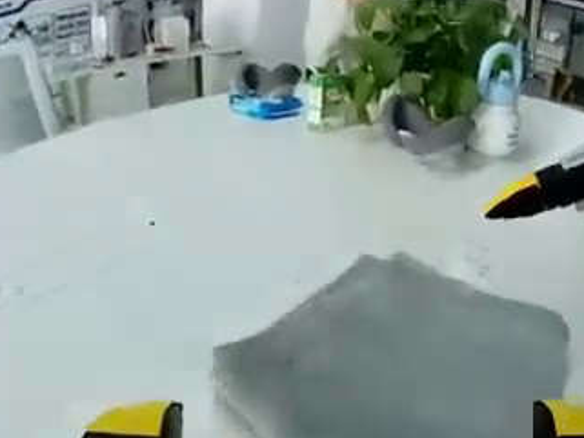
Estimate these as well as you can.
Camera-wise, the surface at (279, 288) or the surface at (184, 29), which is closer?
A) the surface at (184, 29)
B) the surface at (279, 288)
B
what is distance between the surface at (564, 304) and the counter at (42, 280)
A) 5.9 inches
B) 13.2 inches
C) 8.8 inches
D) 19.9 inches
D
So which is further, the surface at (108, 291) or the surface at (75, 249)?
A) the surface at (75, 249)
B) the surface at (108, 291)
A
